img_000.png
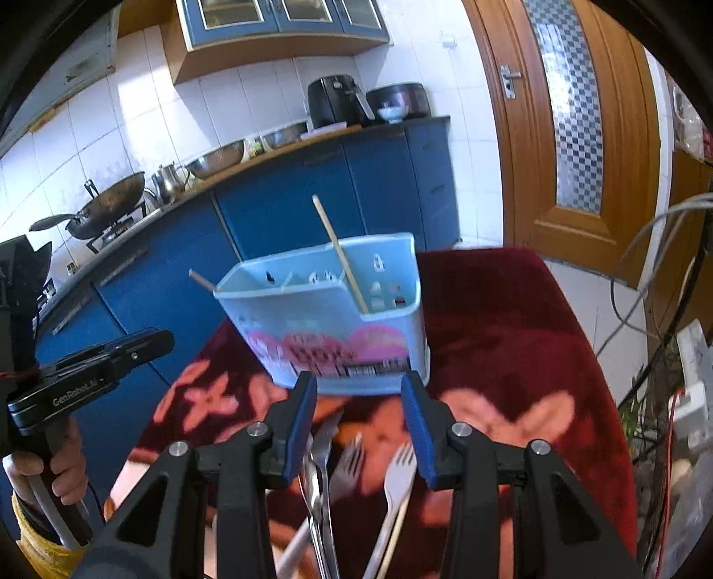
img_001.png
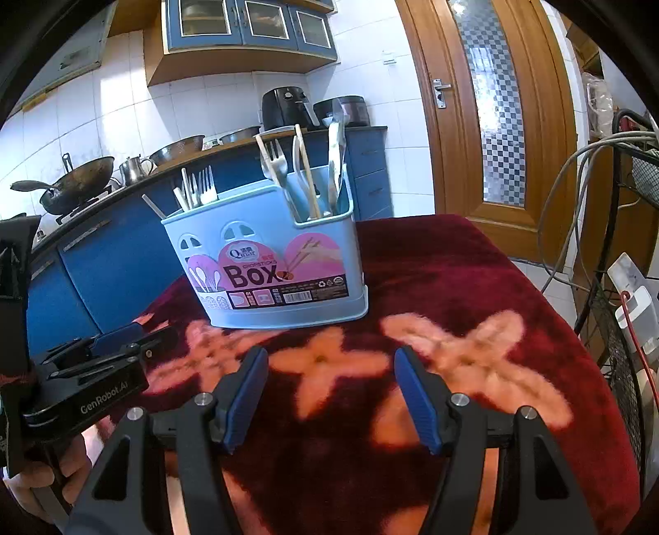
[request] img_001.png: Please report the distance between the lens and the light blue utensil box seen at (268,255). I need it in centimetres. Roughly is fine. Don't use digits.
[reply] twenty-one centimetres
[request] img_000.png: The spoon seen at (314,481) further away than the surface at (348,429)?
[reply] nope
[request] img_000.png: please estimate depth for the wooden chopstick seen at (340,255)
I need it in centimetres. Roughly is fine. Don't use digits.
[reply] twenty-five centimetres
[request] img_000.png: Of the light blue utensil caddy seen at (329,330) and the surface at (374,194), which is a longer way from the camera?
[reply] the surface at (374,194)
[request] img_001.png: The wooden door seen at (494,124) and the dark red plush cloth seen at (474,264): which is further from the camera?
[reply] the wooden door
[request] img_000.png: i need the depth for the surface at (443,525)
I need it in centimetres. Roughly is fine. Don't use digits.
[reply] fifteen centimetres
